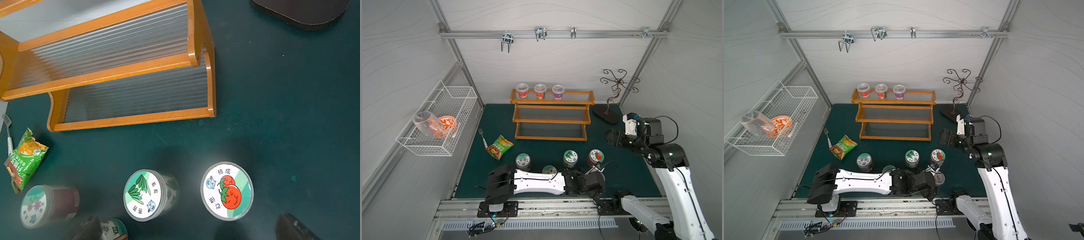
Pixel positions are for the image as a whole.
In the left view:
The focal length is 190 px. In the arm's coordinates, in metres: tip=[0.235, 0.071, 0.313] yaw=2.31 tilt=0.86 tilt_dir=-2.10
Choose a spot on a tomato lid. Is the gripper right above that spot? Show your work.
Tomato lid: pixel (227, 191)
Where the gripper would land: (231, 205)
Offset right in the picture ≈ -0.004 m
Offset up in the picture ≈ 0.019 m
Picture right, in the arm's axes = (cos(yaw), sin(yaw)) = (cos(2.31), sin(2.31)) = (-0.674, 0.739)
Picture up, in the arm's axes = (-sin(yaw), cos(yaw)) = (-0.739, -0.674)
Move = offset right × picture right + offset up × picture up = -0.004 × (-0.674, 0.739) + 0.019 × (-0.739, -0.674) = (-0.011, -0.016) m
New position = tip + move = (0.235, 0.071) + (-0.011, -0.016) = (0.224, 0.055) m
Distance to move = √((-0.011)² + (-0.016)²) = 0.019 m
Lined up (within 0.02 m)? 0.019 < 0.02, so yes
